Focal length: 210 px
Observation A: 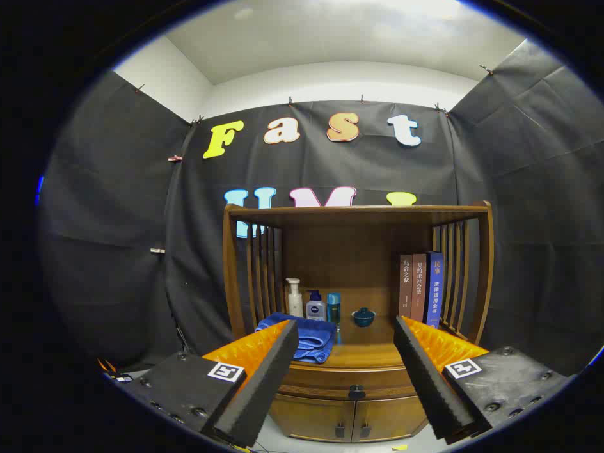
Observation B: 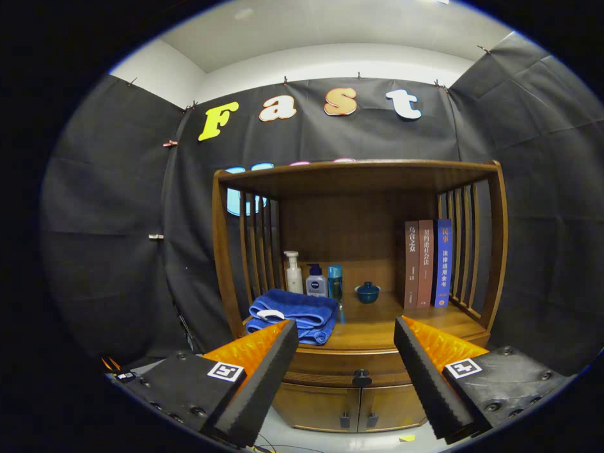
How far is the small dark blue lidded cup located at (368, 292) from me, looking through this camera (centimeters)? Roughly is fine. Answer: Around 53 cm
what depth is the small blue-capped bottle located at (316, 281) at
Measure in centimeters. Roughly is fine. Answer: Around 57 cm
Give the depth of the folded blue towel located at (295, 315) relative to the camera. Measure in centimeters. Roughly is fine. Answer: Around 39 cm
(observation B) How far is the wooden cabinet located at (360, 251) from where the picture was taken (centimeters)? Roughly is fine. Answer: Around 65 cm
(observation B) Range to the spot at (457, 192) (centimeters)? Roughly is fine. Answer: Around 45 cm
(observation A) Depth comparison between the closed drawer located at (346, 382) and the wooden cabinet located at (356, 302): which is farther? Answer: The wooden cabinet
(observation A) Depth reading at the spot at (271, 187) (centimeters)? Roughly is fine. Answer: Around 120 cm
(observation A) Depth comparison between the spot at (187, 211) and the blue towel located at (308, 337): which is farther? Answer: The spot at (187, 211)
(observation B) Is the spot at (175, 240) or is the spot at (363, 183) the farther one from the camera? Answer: The spot at (175, 240)
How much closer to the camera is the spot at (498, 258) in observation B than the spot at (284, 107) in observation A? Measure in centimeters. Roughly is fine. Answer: 114 cm
